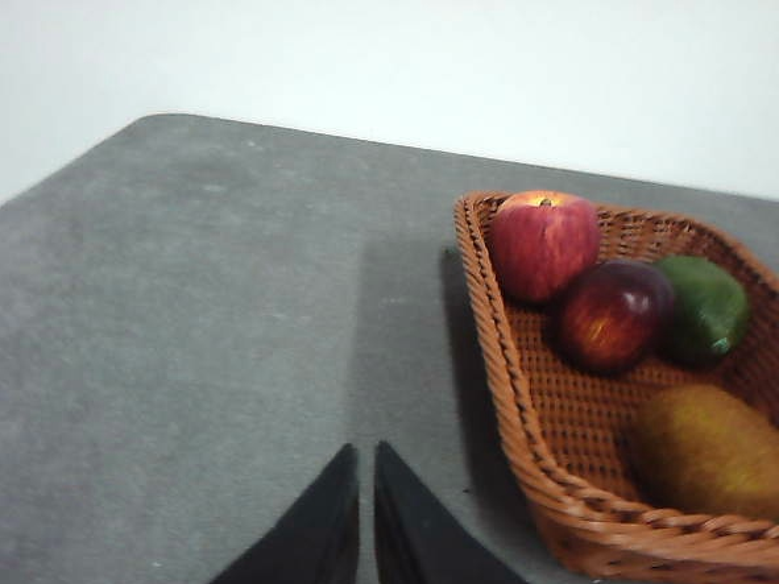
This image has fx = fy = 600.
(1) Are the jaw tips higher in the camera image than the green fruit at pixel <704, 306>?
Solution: nope
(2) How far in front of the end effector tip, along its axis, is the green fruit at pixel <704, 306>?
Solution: 214 millimetres
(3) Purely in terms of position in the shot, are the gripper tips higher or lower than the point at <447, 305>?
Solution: lower
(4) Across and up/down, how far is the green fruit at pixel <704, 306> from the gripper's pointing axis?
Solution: right by 188 millimetres, down by 42 millimetres
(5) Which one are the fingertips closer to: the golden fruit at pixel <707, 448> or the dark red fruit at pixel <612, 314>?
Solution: the golden fruit
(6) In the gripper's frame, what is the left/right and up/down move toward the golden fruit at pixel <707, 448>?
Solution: right by 140 millimetres, down by 68 millimetres
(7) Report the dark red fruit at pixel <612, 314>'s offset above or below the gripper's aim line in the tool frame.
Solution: down by 39 millimetres
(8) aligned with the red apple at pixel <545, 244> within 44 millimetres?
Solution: nope
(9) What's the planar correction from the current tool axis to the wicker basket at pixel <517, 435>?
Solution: right by 53 millimetres, down by 46 millimetres
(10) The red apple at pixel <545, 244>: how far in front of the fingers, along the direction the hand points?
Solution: 250 millimetres
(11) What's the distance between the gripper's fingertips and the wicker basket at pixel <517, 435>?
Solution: 110 millimetres
